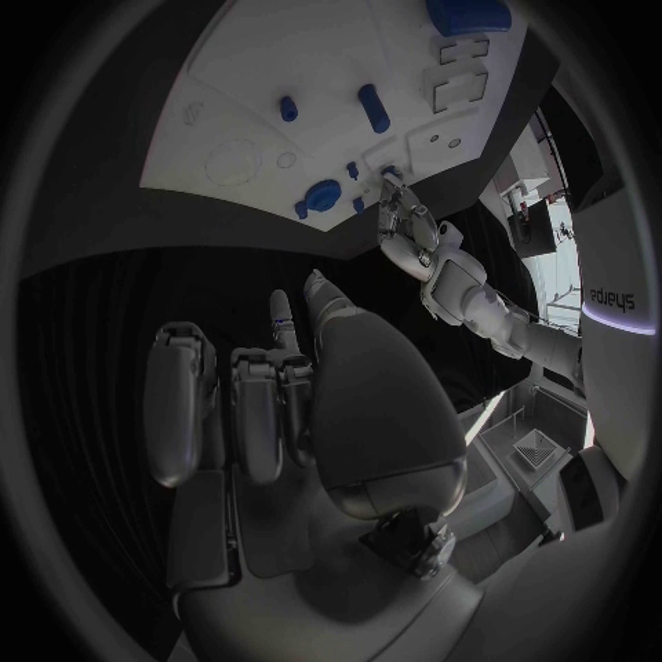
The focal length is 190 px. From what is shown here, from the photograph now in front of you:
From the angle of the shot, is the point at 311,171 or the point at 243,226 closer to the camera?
the point at 311,171

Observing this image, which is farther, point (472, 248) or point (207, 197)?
point (472, 248)

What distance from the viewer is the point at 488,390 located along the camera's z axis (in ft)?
3.62

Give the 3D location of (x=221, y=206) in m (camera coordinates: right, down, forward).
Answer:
(-0.146, -0.140, 0.213)

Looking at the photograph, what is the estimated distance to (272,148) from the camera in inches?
6.25

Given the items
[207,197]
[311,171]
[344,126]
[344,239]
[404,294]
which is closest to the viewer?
[344,126]

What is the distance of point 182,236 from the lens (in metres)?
0.23

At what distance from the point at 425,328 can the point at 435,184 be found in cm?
87.7

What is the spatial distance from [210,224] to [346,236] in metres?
0.43

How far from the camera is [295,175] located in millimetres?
218

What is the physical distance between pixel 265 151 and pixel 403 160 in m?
0.21

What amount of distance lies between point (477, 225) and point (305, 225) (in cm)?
145.0

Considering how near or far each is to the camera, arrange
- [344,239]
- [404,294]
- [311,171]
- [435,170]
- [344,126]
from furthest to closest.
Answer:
[404,294], [344,239], [435,170], [311,171], [344,126]

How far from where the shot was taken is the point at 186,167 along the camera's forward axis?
0.13 metres

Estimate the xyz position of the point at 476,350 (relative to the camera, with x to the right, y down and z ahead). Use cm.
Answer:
(108.4, 11.4, 107.4)

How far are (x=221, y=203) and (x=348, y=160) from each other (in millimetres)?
183

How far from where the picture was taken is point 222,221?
0.25 meters

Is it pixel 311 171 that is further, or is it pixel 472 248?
pixel 472 248

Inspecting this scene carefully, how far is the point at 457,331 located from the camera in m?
1.07

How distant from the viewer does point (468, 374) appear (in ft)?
3.61

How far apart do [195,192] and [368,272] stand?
39.98 inches

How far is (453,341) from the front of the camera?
3.542ft

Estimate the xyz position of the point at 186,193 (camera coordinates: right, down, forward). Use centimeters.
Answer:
(-16.5, -13.1, 15.9)
